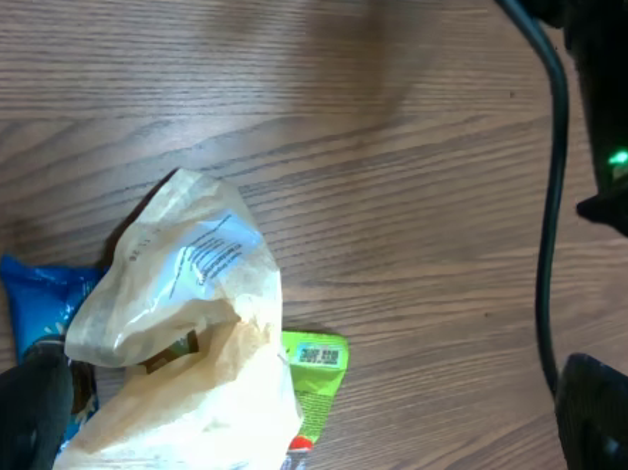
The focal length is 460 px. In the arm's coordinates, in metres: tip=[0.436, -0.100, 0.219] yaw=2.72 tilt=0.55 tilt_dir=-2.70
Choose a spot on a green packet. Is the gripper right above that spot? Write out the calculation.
Green packet: at (316, 350)
Where the gripper would land: (193, 266)
Gap right in the picture ≈ 0.096 m
Gap up in the picture ≈ -0.074 m
Picture right, in the arm's axes = (cos(yaw), sin(yaw)) = (cos(2.72), sin(2.72)) = (-0.912, 0.409)
Picture up, in the arm's axes = (-sin(yaw), cos(yaw)) = (-0.409, -0.912)
Move = gap right × picture right + gap up × picture up = 0.096 × (-0.912, 0.409) + (-0.074) × (-0.409, -0.912) = (-0.057, 0.107) m
Target = tip + move = (0.436, -0.100) + (-0.057, 0.107) = (0.379, 0.007) m
Distance to move = √((-0.057)² + 0.107²) = 0.121 m
Lined up (within 0.02 m)? 0.121 ≥ 0.02, so no
